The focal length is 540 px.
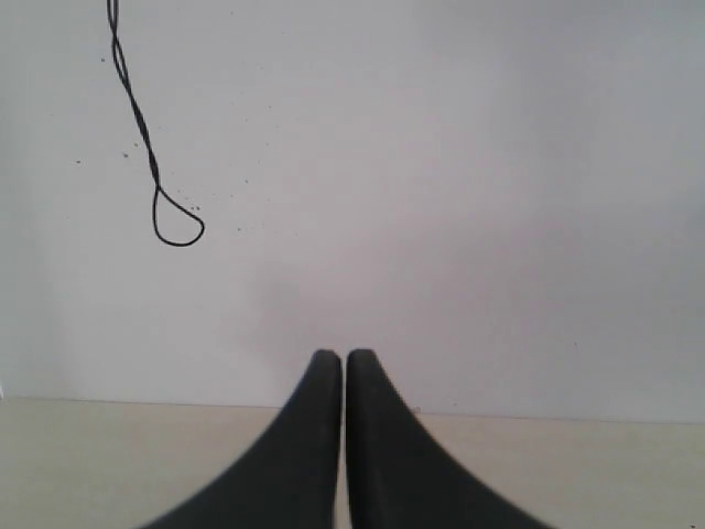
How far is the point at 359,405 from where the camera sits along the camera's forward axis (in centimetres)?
9.3

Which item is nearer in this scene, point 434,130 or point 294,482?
point 294,482

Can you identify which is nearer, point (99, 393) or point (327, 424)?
point (327, 424)

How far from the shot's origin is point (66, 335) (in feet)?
2.46

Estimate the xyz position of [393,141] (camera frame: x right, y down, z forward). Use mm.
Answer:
(45, -105, 568)

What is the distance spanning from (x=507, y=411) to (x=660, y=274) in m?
0.23

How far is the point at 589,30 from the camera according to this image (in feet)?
1.63

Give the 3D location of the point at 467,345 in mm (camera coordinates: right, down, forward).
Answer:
(135, 119, 628)

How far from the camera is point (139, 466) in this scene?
62.9 cm

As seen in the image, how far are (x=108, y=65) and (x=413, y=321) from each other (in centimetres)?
44.7

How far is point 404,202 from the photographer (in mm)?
587

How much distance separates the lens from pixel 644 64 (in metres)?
0.50

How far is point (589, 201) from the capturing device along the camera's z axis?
1.791 feet

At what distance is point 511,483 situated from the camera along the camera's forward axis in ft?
1.80

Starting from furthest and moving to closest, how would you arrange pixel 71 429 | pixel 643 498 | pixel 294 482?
pixel 71 429
pixel 643 498
pixel 294 482

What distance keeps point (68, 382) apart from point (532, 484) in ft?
2.06

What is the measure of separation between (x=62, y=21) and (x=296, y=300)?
1.326 feet

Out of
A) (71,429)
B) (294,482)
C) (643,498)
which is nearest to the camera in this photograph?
(294,482)

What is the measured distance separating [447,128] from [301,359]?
33.6cm

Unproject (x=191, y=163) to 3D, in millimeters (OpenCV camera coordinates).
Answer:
(-183, -90, 625)

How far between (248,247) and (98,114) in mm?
228

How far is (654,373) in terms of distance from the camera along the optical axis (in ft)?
1.93

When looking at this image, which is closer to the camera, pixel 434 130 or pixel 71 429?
pixel 434 130
